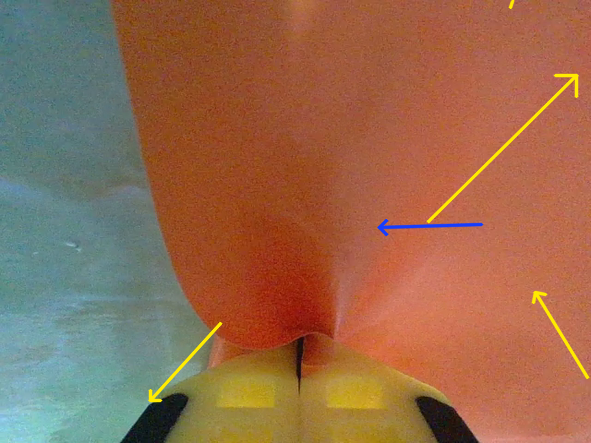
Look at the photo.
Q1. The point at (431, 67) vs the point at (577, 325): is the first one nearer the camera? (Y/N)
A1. Y.

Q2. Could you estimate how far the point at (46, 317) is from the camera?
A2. Approximately 6.1 cm.

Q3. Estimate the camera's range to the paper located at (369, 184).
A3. Approximately 7.6 cm.

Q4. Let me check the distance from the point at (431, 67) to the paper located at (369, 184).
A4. Approximately 2.5 cm.

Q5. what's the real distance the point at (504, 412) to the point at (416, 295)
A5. Approximately 8.4 cm.

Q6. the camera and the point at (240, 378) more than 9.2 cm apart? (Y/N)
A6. N.

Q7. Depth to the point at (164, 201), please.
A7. Approximately 6.1 cm.

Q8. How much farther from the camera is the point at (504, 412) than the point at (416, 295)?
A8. Approximately 4.2 cm.

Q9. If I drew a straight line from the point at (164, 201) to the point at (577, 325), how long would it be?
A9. Approximately 13.8 cm.

